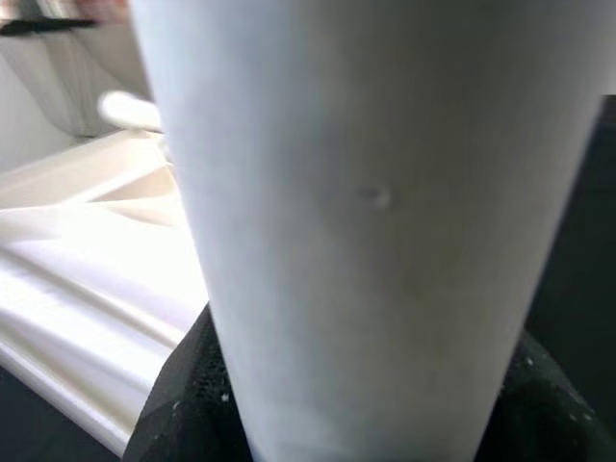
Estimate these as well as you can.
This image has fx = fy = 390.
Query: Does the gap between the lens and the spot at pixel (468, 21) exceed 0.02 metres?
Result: yep
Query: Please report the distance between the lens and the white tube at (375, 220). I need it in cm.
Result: approx. 4.7 centimetres
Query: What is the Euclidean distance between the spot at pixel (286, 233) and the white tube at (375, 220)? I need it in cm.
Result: approx. 1.2 centimetres
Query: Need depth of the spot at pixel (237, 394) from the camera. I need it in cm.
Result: approx. 6.2 centimetres
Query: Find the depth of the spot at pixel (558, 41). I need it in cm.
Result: approx. 4.4 centimetres
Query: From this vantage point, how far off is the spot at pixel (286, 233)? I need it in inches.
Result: approx. 2.0 inches
